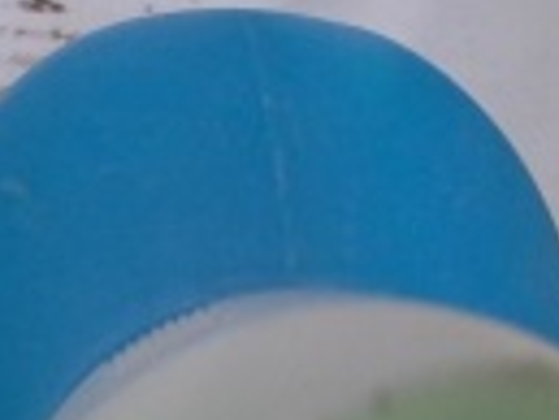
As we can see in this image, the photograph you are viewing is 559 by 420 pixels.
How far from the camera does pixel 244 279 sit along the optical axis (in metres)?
0.076

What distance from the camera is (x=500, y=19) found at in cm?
37.3

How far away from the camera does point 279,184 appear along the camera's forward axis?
0.082m

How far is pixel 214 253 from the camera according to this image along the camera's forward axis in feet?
0.254

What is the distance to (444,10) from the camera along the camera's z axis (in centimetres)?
37.0

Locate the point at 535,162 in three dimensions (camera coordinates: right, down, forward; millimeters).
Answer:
(92, -16, 372)

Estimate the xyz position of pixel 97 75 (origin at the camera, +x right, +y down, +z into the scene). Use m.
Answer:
(-0.017, -0.013, 0.089)

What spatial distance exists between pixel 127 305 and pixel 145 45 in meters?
0.029

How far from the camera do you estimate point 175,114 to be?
86 millimetres

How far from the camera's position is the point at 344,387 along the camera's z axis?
5.8 centimetres

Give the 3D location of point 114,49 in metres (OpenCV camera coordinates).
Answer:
(-0.016, -0.015, 0.092)

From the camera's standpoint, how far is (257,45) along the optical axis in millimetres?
93

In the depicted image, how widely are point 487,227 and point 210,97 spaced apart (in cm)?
2.8

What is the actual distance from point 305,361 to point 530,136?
326 mm

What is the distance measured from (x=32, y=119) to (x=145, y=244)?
0.019 metres

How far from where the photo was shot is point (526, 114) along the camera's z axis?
0.372 metres
